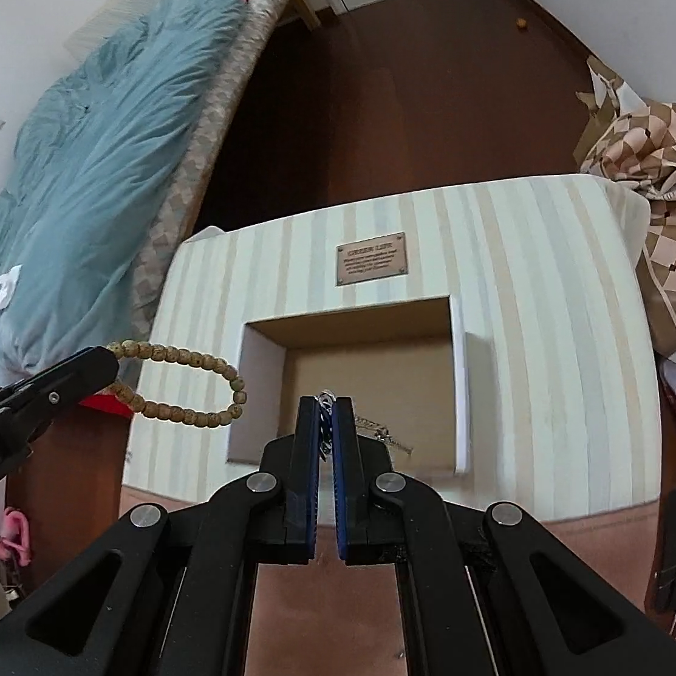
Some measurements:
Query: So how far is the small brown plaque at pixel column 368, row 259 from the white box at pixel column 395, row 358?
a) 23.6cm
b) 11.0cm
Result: b
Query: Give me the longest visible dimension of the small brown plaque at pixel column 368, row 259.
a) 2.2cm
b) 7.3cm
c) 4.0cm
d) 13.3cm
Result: b
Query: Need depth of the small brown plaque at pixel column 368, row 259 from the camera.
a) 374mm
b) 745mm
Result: a
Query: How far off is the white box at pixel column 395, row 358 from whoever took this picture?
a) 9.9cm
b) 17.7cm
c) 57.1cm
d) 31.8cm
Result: d
